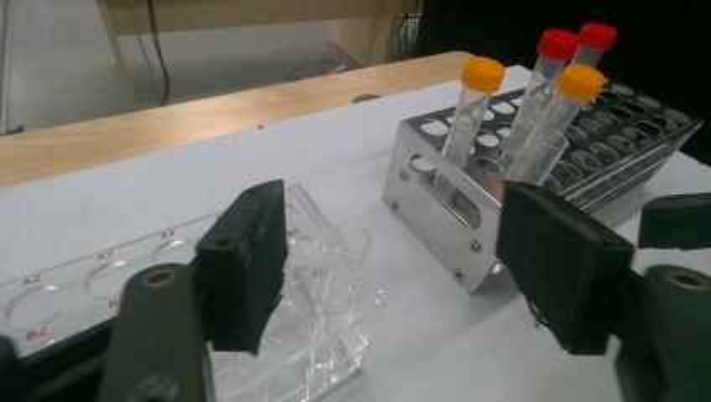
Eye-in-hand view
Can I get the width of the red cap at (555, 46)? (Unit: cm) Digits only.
2.0
